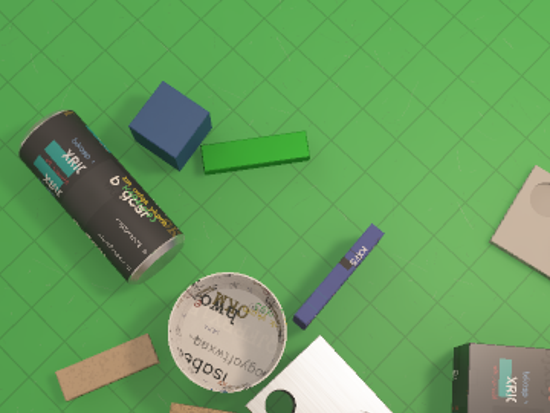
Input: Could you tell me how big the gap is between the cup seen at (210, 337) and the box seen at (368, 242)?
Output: About 7 mm.
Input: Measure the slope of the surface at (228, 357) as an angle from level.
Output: About 0 deg.
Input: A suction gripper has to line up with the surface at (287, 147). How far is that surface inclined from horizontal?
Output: About 0 deg.
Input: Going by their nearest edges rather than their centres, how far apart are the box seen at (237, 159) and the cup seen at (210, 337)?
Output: About 86 mm.
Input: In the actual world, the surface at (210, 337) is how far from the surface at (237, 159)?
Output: About 134 mm.
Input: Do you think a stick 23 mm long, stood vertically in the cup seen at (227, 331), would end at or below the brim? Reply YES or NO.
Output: YES.
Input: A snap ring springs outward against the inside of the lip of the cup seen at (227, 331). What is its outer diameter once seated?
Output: About 79 mm.
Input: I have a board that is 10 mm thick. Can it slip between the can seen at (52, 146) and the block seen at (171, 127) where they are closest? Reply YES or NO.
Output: YES.
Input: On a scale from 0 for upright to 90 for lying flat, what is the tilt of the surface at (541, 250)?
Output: About 90 deg.
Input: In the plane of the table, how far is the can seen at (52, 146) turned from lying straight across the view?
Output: About 48 deg.
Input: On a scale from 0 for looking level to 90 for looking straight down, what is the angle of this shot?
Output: About 79 deg.
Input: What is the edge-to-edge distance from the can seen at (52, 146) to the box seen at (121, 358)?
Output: About 36 mm.
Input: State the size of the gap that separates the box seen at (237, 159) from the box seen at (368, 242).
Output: About 71 mm.
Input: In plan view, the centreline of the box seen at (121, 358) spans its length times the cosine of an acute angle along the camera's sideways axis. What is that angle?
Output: About 23 deg.
